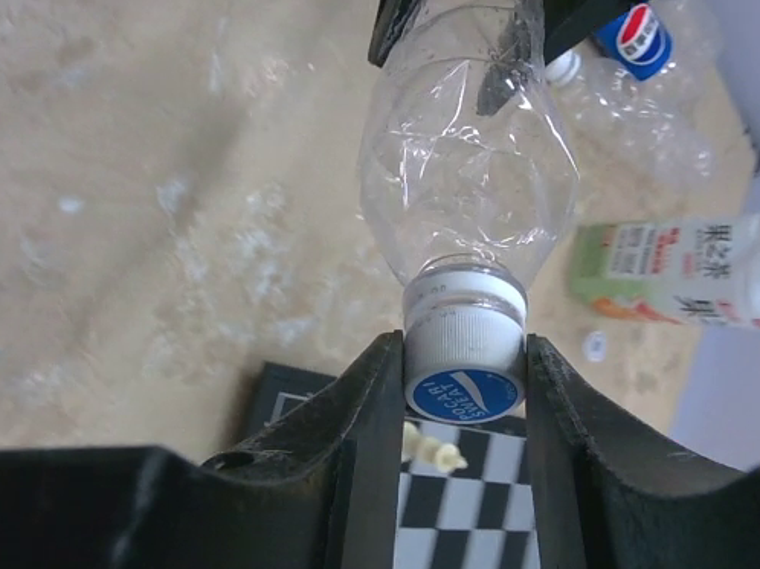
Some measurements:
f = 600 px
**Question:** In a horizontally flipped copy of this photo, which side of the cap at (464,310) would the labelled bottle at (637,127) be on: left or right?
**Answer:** Left

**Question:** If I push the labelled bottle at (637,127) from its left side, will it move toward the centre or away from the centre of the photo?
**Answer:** Away from the centre

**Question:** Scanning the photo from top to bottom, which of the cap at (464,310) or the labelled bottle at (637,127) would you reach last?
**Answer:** The cap

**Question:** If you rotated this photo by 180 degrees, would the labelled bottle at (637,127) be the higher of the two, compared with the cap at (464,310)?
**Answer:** No

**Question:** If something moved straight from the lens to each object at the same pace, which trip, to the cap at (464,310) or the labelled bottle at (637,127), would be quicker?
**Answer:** The cap

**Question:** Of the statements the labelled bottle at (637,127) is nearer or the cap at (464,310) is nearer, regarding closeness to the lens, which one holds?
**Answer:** The cap is nearer

